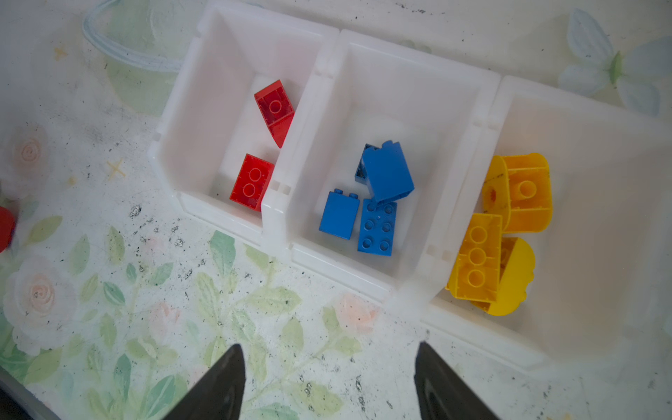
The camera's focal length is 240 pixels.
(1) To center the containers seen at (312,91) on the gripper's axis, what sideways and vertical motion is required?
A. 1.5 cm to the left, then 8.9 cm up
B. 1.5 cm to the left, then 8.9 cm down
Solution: A.
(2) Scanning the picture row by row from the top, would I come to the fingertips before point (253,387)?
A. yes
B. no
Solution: A.
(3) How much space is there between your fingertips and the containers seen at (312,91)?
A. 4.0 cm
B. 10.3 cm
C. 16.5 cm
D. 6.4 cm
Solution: C.
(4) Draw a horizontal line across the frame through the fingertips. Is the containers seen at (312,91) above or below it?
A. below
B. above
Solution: B.
